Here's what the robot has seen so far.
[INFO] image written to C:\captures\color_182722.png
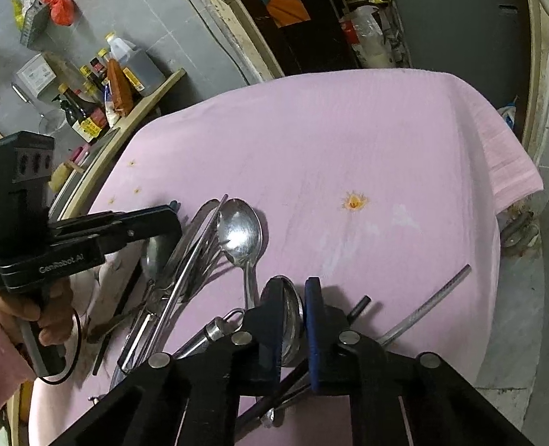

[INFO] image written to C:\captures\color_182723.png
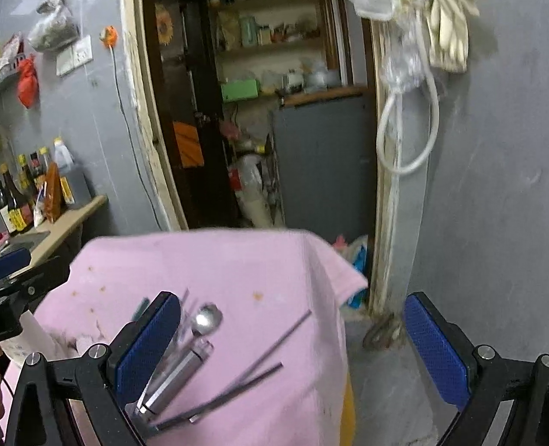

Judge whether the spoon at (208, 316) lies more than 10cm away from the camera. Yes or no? Yes.
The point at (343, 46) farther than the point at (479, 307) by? Around 97.1cm.
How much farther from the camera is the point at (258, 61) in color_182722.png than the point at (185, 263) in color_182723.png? 18.3cm.
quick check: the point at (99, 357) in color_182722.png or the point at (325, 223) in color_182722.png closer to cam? The point at (325, 223) in color_182722.png.
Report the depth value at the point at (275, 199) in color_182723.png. Around 182.4cm.
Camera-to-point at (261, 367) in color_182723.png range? Around 24.4cm.
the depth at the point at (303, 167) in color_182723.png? Around 110.3cm.
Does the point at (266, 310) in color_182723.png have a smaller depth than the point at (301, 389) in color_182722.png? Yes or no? No.
